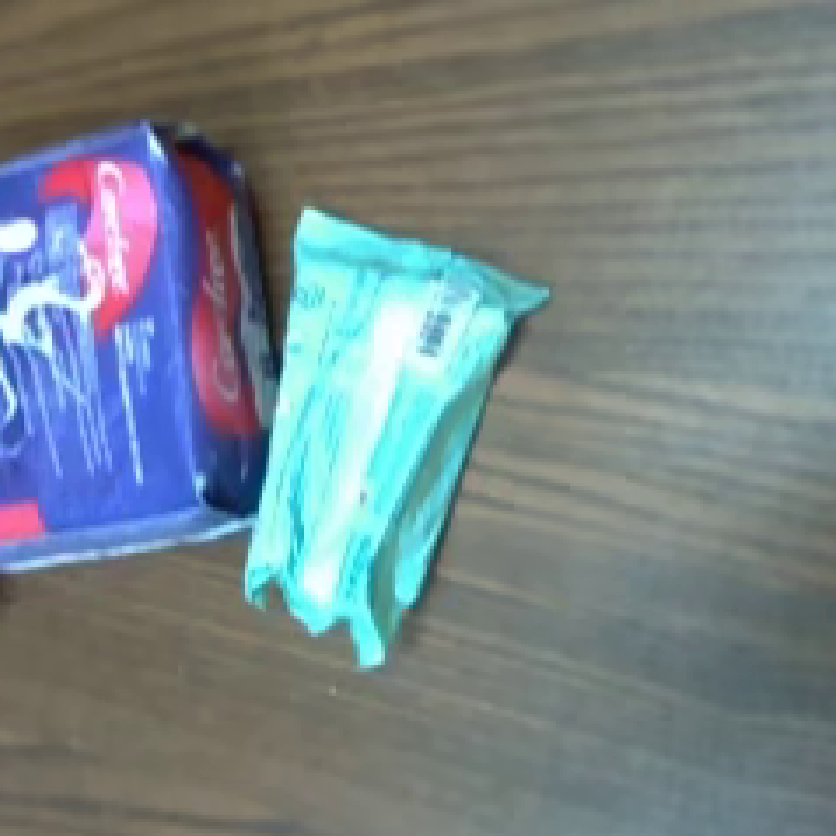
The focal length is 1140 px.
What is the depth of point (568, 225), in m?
0.35
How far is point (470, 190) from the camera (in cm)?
36.7
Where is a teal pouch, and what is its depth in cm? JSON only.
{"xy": [407, 313], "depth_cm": 34.9}
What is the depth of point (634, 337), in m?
0.34
